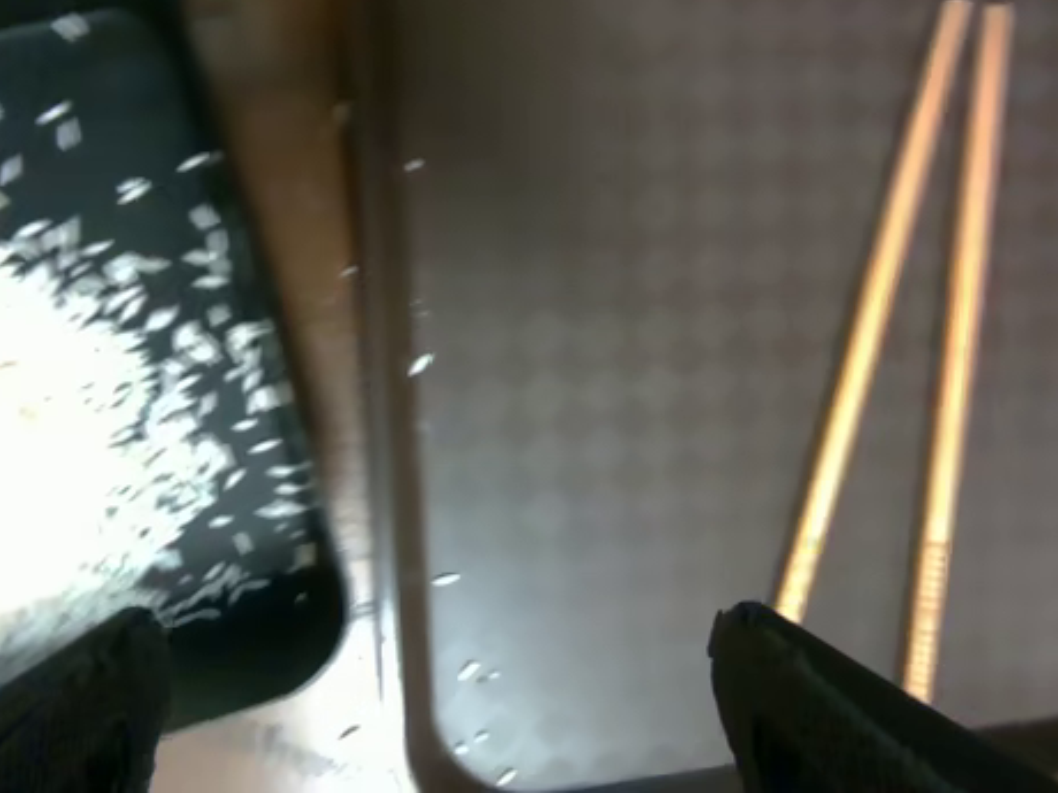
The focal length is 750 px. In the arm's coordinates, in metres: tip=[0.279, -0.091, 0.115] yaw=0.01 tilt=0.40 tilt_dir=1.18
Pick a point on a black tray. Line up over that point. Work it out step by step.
Black tray: at (631, 125)
Where the gripper would land: (360, 461)
Error right in the picture ≈ 0.078 m
Error up in the picture ≈ 0.098 m
Picture right, in the arm's axes = (cos(yaw), sin(yaw)) = (cos(0.01), sin(0.01)) = (1.000, 0.010)
Picture up, in the arm's axes = (-sin(yaw), cos(yaw)) = (-0.010, 1.000)
Move = error right × picture right + error up × picture up = 0.078 × (1.000, 0.010) + 0.098 × (-0.010, 1.000) = (0.077, 0.099) m
New position = tip + move = (0.279, -0.091) + (0.077, 0.099) = (0.356, 0.008) m
Length of the move = √(0.077² + 0.099²) = 0.125 m
Lined up before moving (within 0.02 m)? 0.125 ≥ 0.02, so no
